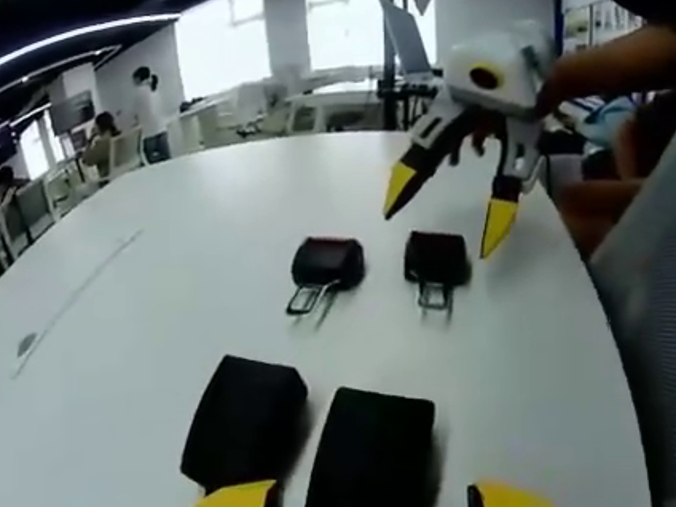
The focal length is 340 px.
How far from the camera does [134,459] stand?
16.0 centimetres

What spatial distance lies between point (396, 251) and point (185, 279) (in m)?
0.209

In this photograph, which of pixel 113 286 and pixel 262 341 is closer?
pixel 262 341

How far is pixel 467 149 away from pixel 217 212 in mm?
432

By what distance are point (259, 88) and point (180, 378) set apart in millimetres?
3737

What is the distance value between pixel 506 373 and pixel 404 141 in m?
0.547

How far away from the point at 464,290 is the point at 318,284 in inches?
4.54

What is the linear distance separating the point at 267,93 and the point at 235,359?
12.837ft

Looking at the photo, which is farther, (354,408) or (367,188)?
(367,188)

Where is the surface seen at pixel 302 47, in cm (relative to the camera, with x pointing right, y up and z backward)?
(-48.5, 258.1, -361.0)

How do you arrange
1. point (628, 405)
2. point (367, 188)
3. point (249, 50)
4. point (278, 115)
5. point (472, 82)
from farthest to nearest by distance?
point (249, 50) > point (278, 115) > point (367, 188) > point (472, 82) > point (628, 405)

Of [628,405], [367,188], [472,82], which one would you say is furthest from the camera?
[367,188]

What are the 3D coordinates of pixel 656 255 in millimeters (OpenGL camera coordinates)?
(251, 15, -182)

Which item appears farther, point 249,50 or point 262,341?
point 249,50

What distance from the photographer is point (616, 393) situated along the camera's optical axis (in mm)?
150

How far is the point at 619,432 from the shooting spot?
5.01 inches

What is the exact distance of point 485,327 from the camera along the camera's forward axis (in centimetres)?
21.6

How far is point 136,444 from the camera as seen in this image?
17.0cm

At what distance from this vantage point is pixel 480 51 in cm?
19.9

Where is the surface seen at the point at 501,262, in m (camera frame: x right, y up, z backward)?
(0.144, -0.003, -0.275)

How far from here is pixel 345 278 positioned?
0.861 ft

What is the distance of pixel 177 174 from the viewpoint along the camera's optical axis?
69.8 centimetres

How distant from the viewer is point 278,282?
290mm
